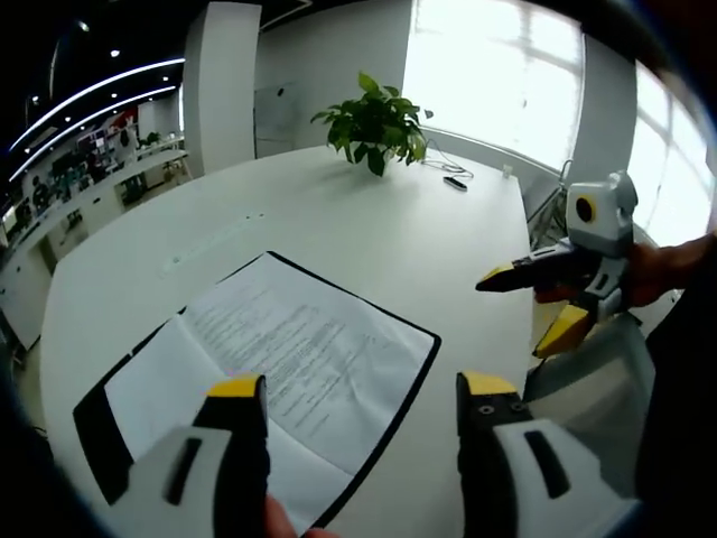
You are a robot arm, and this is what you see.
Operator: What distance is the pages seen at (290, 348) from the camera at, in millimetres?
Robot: 248 mm.
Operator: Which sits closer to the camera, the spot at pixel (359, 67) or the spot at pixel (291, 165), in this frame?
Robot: The spot at pixel (291, 165).
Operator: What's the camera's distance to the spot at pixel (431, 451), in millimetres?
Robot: 173 mm.
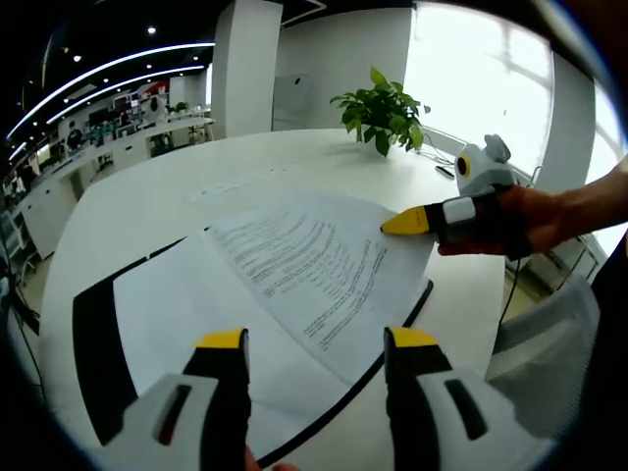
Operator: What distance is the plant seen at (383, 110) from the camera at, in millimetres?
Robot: 672 mm.
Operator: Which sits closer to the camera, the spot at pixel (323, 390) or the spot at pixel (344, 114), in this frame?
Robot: The spot at pixel (323, 390).
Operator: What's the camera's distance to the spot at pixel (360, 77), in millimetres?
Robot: 2043 mm.
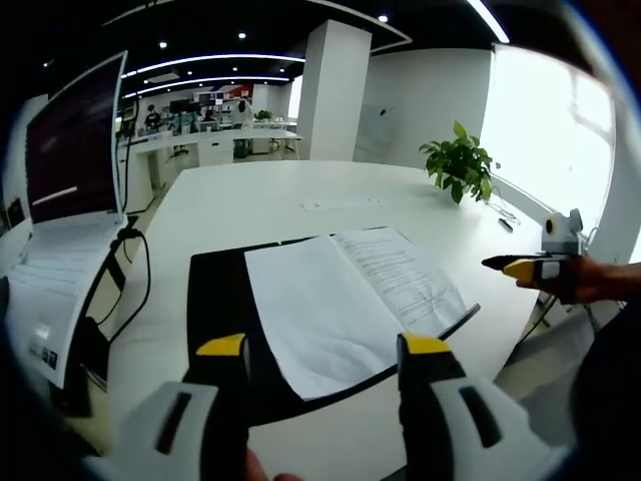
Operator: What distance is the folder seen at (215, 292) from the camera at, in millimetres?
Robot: 299 mm.
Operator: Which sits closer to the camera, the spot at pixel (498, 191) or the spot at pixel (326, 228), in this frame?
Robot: The spot at pixel (326, 228).
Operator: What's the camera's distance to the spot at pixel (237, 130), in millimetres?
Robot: 2483 mm.
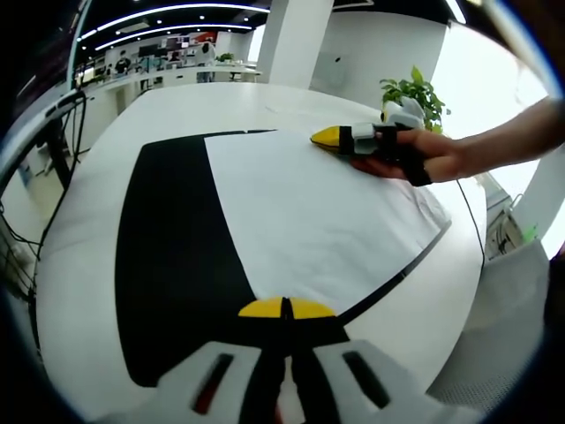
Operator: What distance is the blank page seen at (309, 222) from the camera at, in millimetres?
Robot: 178 mm.
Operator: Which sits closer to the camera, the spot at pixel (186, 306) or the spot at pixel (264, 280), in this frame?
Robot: The spot at pixel (186, 306).
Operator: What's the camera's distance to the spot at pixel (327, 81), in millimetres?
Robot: 2738 mm.
